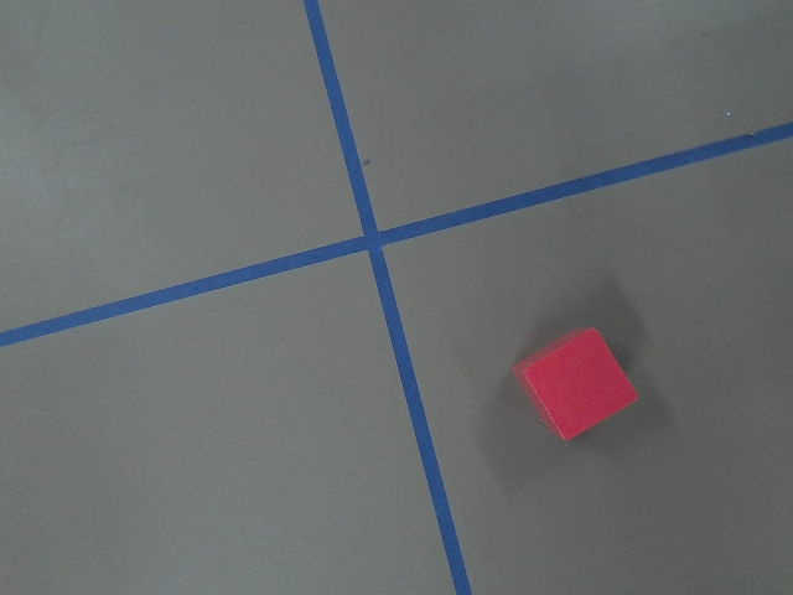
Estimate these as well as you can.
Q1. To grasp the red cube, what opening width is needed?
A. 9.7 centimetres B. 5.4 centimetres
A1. B. 5.4 centimetres

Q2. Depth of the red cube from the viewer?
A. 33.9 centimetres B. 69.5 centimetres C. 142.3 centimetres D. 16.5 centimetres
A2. A. 33.9 centimetres

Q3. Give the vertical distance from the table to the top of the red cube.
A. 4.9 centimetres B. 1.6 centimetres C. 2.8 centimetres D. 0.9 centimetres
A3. A. 4.9 centimetres

